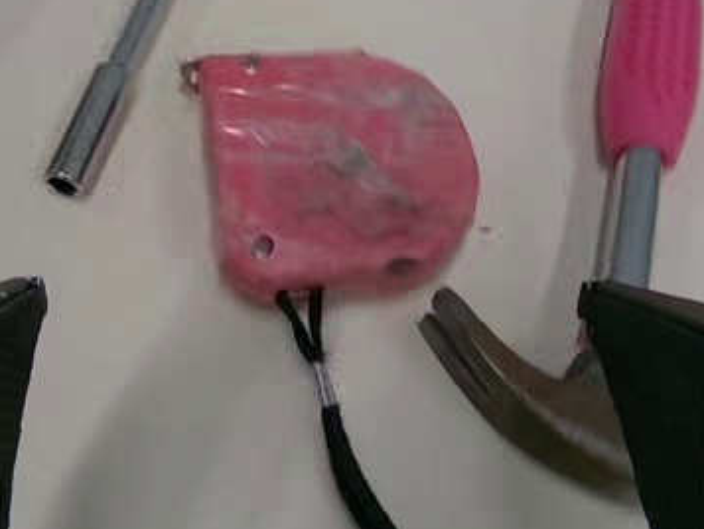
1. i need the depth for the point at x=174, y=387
0.147 metres.
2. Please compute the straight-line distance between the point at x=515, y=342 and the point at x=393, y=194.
0.039 metres.
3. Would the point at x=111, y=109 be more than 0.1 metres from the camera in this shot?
Yes.
